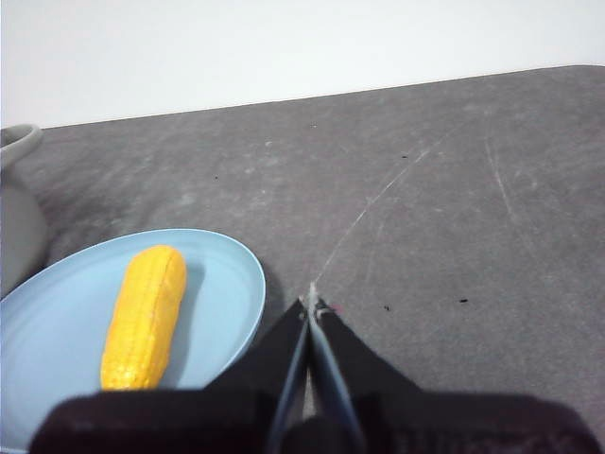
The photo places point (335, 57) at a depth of 28.1 inches.
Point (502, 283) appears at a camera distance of 12.1 inches.
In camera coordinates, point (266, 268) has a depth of 14.0 inches.
